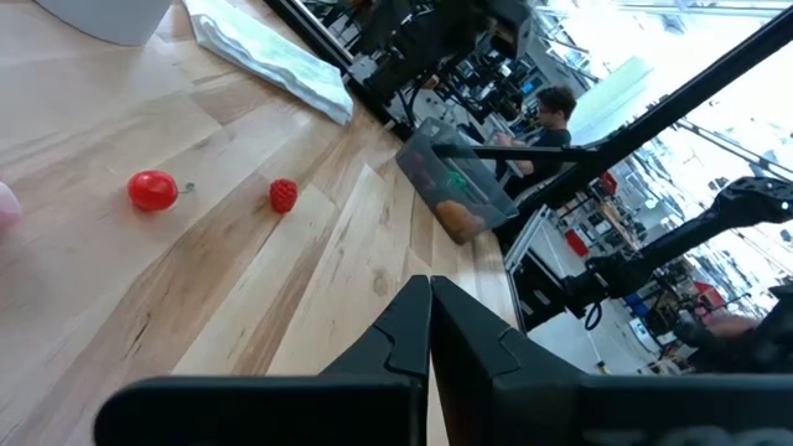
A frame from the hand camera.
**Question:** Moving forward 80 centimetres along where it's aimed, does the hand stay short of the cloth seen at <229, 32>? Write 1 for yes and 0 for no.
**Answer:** 0

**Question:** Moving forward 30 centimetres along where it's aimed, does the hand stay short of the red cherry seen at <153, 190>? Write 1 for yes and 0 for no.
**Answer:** 0

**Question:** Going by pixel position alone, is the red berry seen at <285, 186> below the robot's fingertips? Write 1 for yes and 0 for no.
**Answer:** 0.

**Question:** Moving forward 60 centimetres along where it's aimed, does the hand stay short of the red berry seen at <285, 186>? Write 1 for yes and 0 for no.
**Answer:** 0

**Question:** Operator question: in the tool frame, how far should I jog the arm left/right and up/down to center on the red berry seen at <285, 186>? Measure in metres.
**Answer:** The gripper should go 0.105 metres to the left and 0.027 metres down.

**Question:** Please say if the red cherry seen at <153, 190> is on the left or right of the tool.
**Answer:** Left for the red cherry seen at <153, 190>.

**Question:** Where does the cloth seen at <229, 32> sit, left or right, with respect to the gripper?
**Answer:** Left for the cloth seen at <229, 32>.

